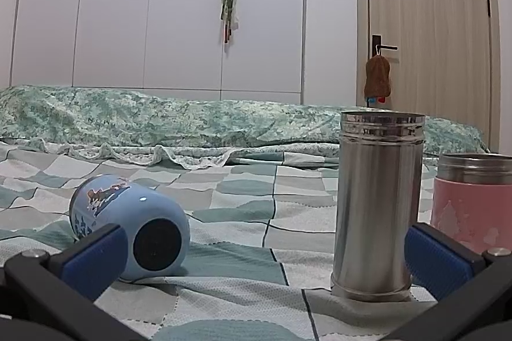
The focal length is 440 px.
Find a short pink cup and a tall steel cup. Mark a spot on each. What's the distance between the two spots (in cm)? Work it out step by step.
Short pink cup: at (480, 192), depth ≈ 30.5 cm
Tall steel cup: at (380, 144), depth ≈ 29.6 cm
Offset in the image plane ≈ 9.4 cm
Depth offset = 30.5 − 29.6 = 0.9 cm
Straight-line distance = √(offset in the image plane² + depth offset²) = √(9.4² + 0.9²) = 9.4 cm
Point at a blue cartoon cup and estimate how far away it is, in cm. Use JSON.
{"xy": [154, 223], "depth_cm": 33.7}
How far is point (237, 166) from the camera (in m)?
1.03
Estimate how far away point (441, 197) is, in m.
0.33
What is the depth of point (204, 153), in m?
1.08
